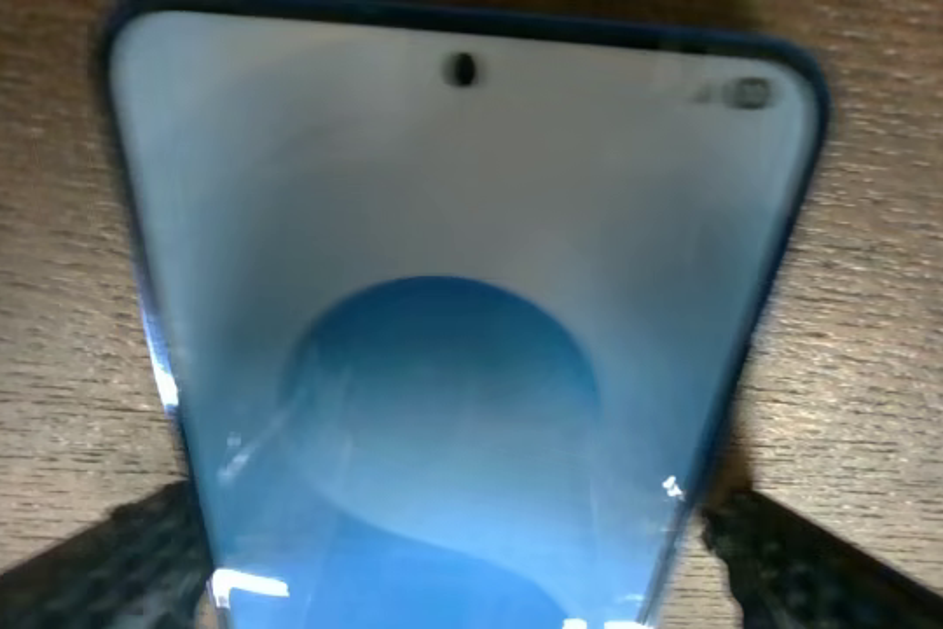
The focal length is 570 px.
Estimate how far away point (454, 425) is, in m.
0.08
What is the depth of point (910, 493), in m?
0.09
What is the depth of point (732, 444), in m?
0.09
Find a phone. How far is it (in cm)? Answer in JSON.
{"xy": [465, 200], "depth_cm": 6.5}
